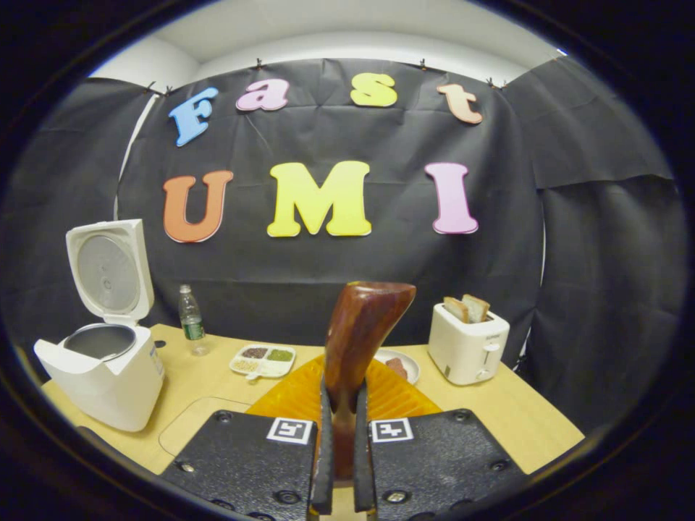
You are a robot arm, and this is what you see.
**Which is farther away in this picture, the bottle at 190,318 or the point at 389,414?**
bottle at 190,318

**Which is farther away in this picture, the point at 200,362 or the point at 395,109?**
point at 395,109

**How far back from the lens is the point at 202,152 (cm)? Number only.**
69

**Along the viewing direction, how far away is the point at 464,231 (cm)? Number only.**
75

